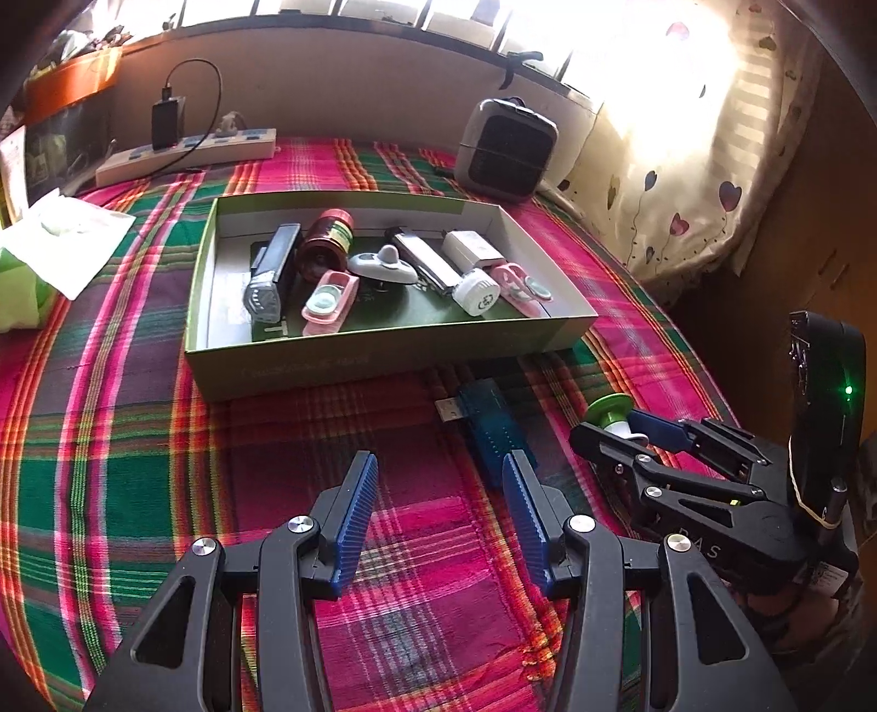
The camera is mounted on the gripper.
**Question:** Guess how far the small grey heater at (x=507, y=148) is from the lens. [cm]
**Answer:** The small grey heater at (x=507, y=148) sits about 34.4 centimetres away.

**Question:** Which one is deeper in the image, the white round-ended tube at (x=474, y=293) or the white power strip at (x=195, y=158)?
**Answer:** The white power strip is more distant.

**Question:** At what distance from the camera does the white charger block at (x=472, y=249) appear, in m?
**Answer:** Maybe 0.237 metres.

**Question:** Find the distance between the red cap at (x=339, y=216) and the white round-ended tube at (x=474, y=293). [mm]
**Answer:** Somewhere around 103 millimetres.

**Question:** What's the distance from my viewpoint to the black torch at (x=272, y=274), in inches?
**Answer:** Depth: 5.9 inches.

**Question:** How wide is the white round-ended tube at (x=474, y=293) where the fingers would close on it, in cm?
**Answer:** It measures about 2.7 centimetres.

